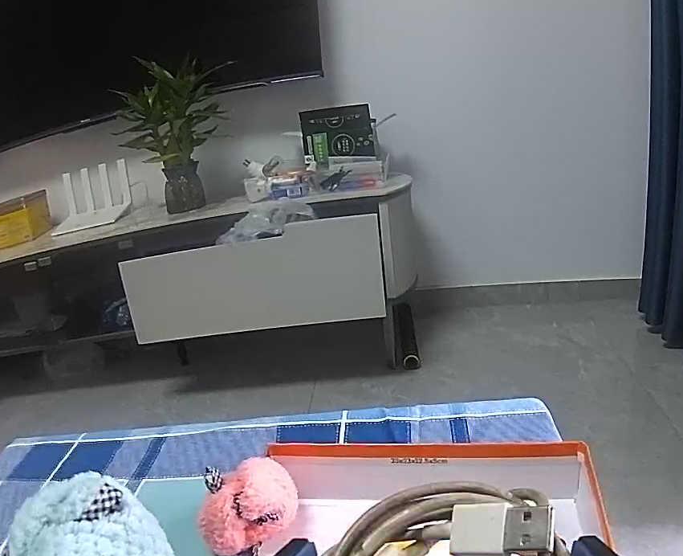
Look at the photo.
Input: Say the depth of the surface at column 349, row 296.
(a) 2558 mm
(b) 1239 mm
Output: b
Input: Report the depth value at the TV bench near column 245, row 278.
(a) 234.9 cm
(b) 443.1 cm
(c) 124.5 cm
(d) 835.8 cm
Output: c
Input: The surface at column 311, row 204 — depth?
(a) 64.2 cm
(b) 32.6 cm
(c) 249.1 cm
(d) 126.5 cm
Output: d
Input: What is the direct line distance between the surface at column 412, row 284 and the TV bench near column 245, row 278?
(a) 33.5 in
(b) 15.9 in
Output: b
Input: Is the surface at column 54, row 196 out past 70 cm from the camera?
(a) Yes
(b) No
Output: a
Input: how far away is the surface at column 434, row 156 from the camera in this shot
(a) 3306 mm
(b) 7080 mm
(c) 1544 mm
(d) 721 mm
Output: c
